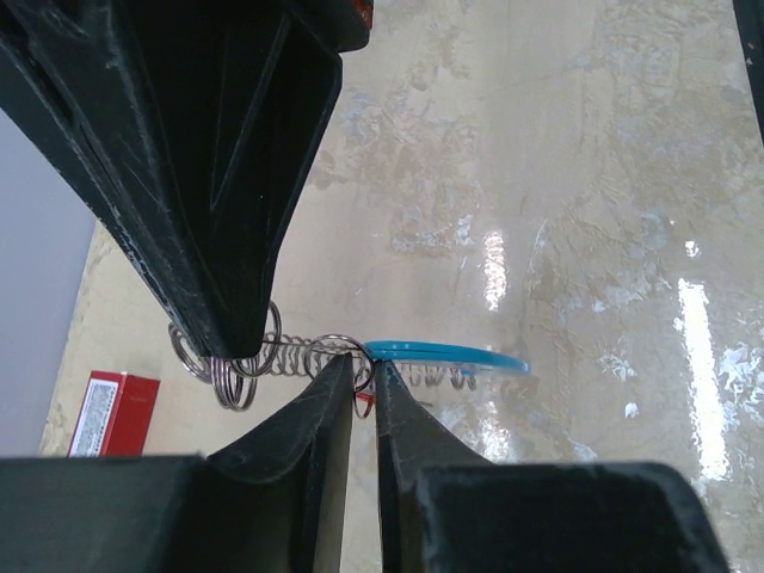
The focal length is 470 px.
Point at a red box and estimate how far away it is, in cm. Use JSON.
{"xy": [117, 405], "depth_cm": 43.6}
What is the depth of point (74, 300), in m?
0.561
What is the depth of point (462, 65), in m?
0.461
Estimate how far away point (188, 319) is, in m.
0.107
